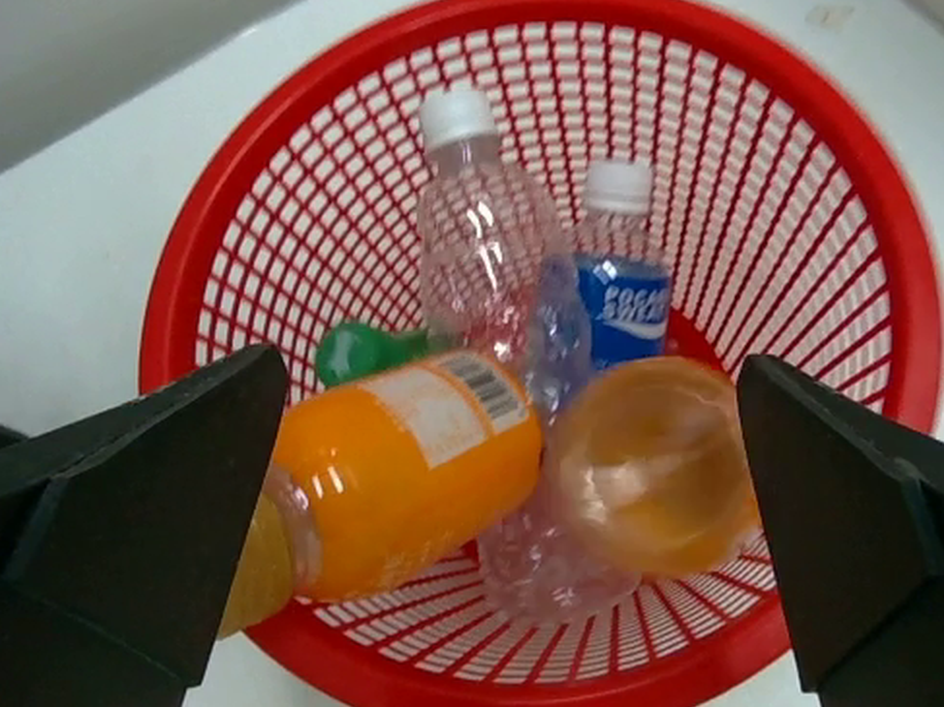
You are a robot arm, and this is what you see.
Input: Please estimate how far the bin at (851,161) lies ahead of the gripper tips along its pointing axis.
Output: 11.7 centimeters
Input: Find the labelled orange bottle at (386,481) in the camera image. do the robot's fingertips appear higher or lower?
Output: Higher
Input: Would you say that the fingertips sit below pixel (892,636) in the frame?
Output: No
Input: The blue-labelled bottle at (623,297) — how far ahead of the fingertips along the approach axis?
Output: 12.4 centimeters
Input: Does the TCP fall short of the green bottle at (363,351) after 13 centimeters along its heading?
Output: No
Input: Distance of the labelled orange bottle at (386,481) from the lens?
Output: 22.2 centimeters
